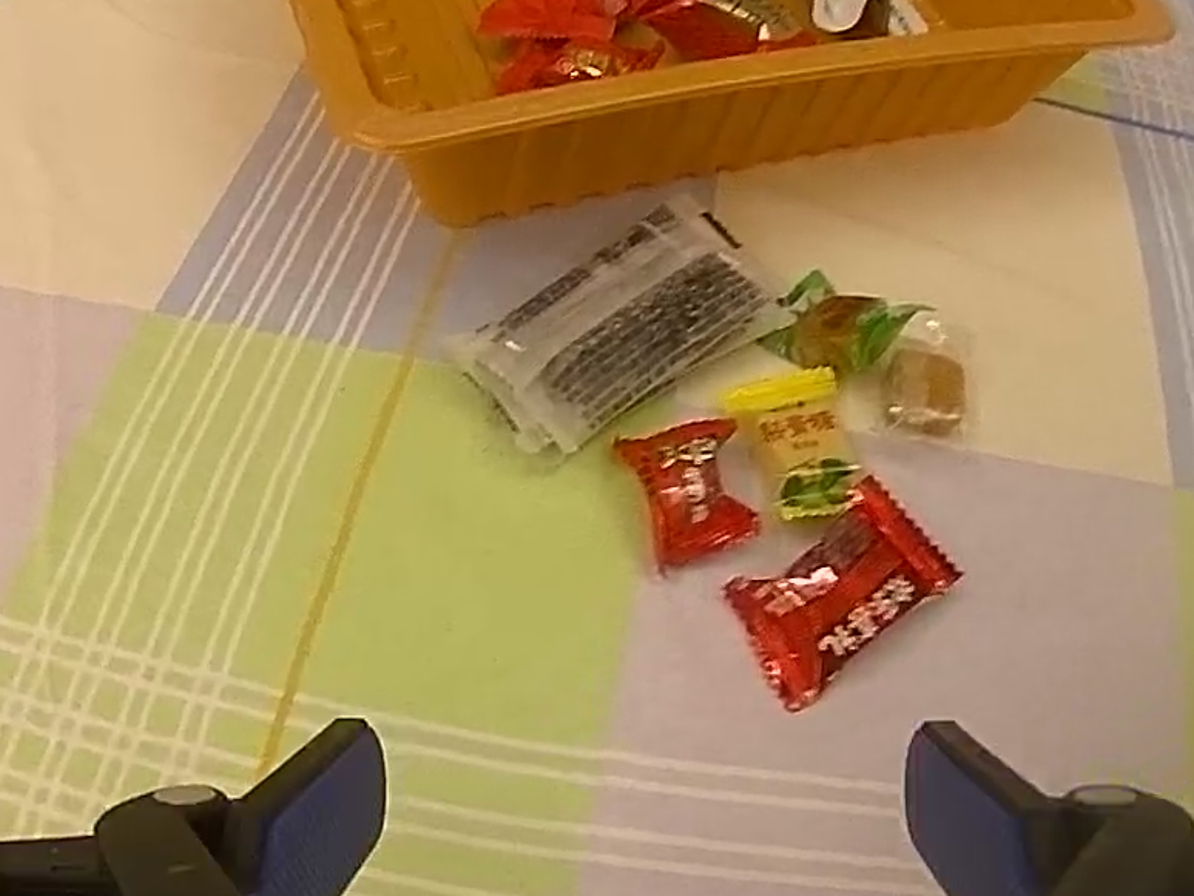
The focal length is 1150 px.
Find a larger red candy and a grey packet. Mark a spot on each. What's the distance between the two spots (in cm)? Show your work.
Larger red candy: pixel (839, 613), depth: about 26.2 cm
Grey packet: pixel (616, 343), depth: about 28.8 cm
Offset across the image: about 8.3 cm
Depth offset = 28.8 - 26.2 = 2.6 cm
Distance = sqrt(offset across the image^2 + depth offset^2) = sqrt(8.3^2 + 2.6^2) = 8.7 cm
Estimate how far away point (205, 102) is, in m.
0.355
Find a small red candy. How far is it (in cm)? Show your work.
Position in the image: (687, 494)
Edges: (670, 428), (707, 557)
Size in pixels = sqrt((707 - 670)^2 + (557 - 428)^2) = 134 px
Actual size: about 3.4 cm
Distance = focal length * actual size / size in pixels = 1150 * 3.4 / 134 = 29.2 cm
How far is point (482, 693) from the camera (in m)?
0.254
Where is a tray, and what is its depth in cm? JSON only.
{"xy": [679, 165], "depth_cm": 34.5}
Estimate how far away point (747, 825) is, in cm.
24.4
